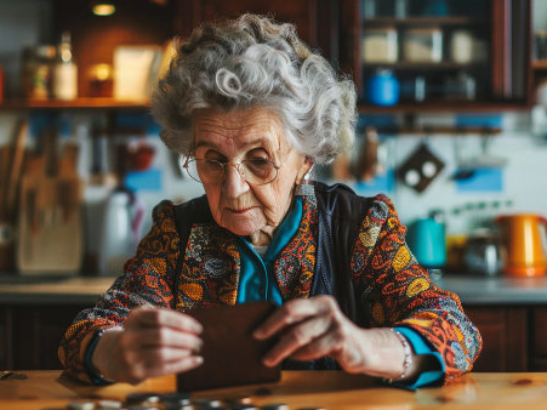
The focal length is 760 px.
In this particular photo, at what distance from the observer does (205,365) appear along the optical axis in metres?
1.25

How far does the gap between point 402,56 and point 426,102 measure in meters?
0.22

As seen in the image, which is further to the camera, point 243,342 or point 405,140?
point 405,140

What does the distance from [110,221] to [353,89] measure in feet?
5.72

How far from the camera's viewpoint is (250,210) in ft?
5.41

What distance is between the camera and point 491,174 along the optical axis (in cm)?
337

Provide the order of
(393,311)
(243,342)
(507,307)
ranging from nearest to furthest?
(243,342), (393,311), (507,307)

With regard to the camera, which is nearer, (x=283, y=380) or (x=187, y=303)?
(x=283, y=380)

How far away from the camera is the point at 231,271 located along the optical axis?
5.67 ft

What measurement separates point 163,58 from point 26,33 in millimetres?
684

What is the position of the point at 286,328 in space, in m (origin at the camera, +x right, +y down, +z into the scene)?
(0.02, 0.20, 1.22)

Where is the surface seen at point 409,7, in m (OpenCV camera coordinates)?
(0.56, -0.81, 3.13)

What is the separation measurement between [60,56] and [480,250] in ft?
6.48

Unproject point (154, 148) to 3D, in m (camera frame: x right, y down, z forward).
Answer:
(-0.54, -0.26, 3.45)

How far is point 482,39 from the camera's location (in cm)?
305

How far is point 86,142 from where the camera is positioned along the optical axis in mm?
3468

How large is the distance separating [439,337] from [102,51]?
251 centimetres

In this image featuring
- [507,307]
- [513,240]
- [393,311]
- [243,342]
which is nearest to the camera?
[243,342]

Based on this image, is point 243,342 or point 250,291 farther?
point 250,291

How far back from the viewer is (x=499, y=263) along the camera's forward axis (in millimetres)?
3142

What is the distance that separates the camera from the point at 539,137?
3.35 m

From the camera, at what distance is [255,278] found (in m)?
1.72

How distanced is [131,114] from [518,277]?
182 cm
